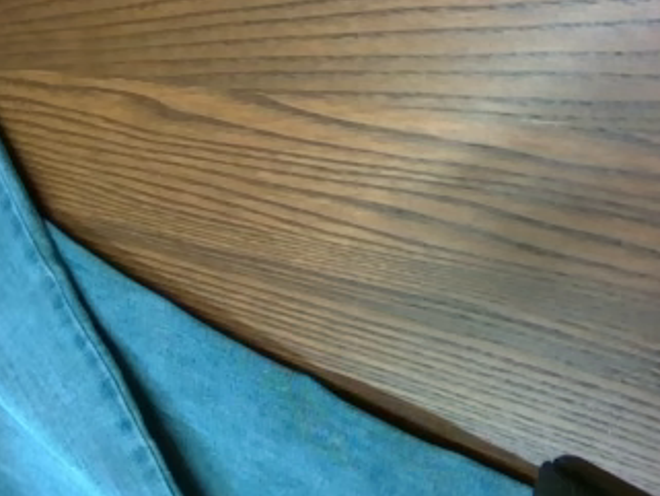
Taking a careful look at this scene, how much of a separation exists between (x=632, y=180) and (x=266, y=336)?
16.1 cm

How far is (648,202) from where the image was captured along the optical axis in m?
0.242

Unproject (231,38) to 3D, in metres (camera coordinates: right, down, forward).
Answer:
(-0.043, -0.091, 0.286)

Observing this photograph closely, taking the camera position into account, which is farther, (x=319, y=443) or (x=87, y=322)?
(x=87, y=322)

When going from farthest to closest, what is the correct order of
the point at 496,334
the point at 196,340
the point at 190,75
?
the point at 196,340 → the point at 190,75 → the point at 496,334

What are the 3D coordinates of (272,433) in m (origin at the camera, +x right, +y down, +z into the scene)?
(-0.028, 0.088, 0.316)

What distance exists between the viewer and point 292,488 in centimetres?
32.0

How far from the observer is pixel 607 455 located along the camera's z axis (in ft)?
0.872

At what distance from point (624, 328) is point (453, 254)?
6.3cm

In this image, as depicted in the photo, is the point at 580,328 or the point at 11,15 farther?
the point at 11,15

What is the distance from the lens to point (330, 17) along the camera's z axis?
0.268 metres

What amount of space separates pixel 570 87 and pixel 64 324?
26.1 cm

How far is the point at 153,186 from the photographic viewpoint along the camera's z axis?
0.317m

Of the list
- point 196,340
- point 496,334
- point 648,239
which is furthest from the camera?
point 196,340

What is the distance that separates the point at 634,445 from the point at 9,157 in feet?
1.065

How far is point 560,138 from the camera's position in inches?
9.75

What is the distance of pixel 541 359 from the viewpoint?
267 millimetres

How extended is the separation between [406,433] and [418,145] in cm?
12.1

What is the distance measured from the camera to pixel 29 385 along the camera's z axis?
1.149 feet

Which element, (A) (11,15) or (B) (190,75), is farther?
(A) (11,15)

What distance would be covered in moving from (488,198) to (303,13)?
4.08 inches

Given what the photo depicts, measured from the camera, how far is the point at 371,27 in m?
0.263

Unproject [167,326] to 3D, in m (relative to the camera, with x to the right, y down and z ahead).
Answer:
(-0.081, 0.039, 0.324)
